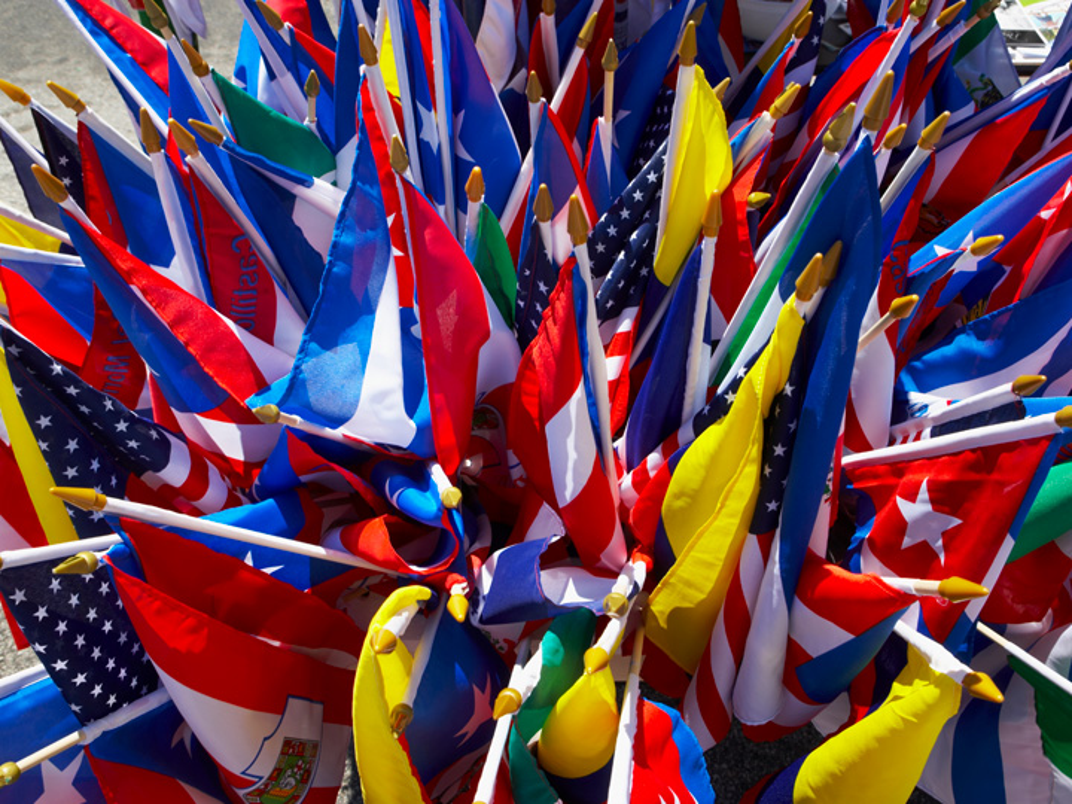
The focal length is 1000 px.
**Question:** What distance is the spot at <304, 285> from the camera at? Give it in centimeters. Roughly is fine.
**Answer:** 84 centimeters.

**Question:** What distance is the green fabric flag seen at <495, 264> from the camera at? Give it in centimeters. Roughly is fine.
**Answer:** 80 centimeters.

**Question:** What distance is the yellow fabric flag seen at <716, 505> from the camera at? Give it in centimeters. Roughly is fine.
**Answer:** 66 centimeters.

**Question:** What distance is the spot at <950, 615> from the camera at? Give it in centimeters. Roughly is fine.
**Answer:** 65 centimeters.

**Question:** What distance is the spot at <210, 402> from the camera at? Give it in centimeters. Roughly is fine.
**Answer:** 73 centimeters.

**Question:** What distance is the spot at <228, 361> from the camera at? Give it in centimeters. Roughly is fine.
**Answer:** 73 centimeters.

